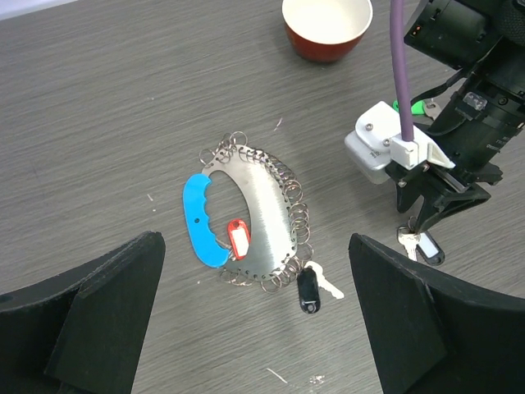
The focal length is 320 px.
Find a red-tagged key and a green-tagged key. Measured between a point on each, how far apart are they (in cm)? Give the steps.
Red-tagged key: pixel (238, 229), depth ≈ 36.7 cm
Green-tagged key: pixel (418, 112), depth ≈ 42.3 cm
Gap in the image plane ≈ 27.7 cm
Depth gap = 42.3 − 36.7 = 5.6 cm
Total distance = √(gap in the image plane² + depth gap²) = √(27.7² + 5.6²) = 28.3 cm
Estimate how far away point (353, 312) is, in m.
0.341
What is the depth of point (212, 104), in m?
0.432
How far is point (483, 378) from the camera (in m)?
0.064
